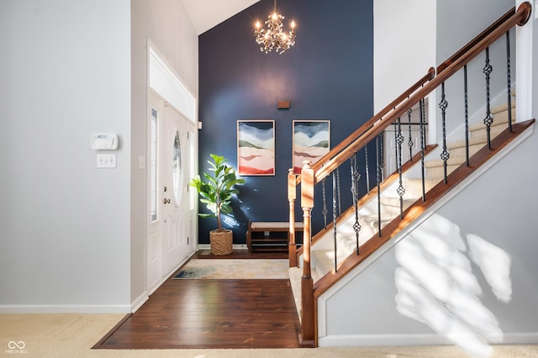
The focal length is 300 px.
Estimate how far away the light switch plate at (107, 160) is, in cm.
248.4
